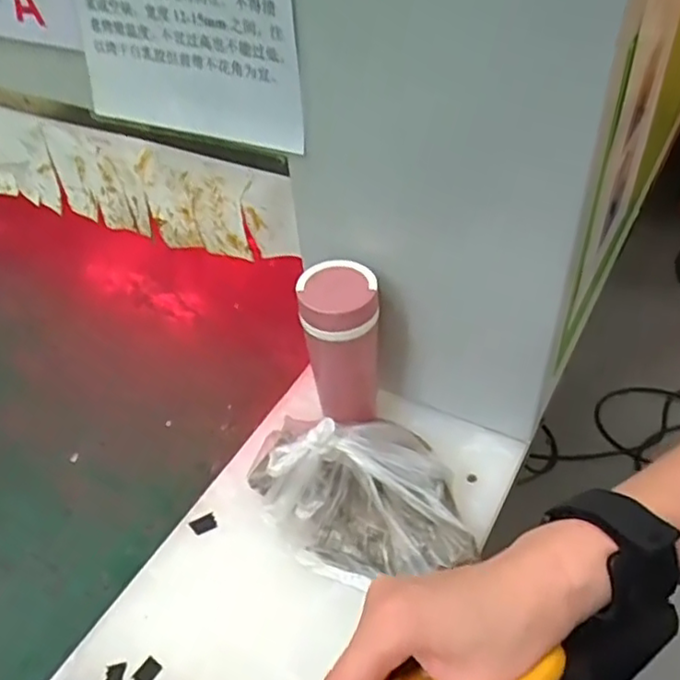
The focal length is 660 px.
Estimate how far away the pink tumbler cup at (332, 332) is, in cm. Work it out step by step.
Edge pixels: (335, 260), (345, 423)
Actual span ~ 14.8 cm
Span in the image = sqrt((345 - 335)**2 + (423 - 260)**2) = 163 px
Depth = focal length * actual span / span in the image = 660 * 14.8 / 163 = 59.9 cm
